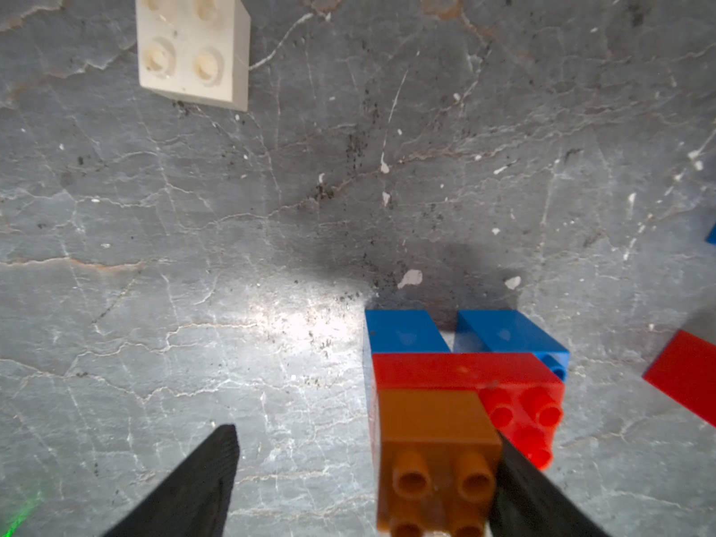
Give an estimate of the distance between the brown brick at pixel (x=436, y=437) and the red brick at pixel (x=459, y=372). [metres] 0.031
Let me check the distance from pixel (x=547, y=78) to pixel (x=543, y=505). [metres] 0.143
How far does the camera sit from the brown brick at pixel (x=436, y=437)? [metres] 0.078
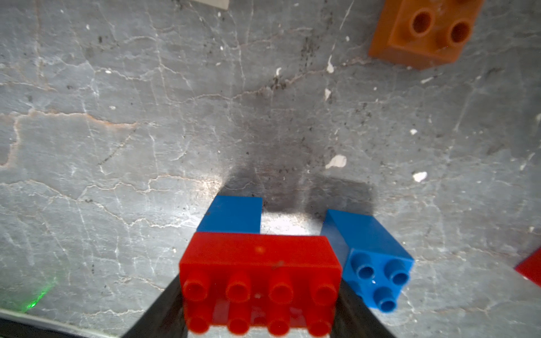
Give an estimate of the distance between pixel (x=447, y=209) and the long red brick at pixel (x=261, y=278). [metres] 0.130
Let me check the distance from the blue brick at pixel (x=234, y=215) to pixel (x=461, y=214). [metres] 0.146
How far does the camera sit from pixel (x=461, y=214)? [metres] 0.123
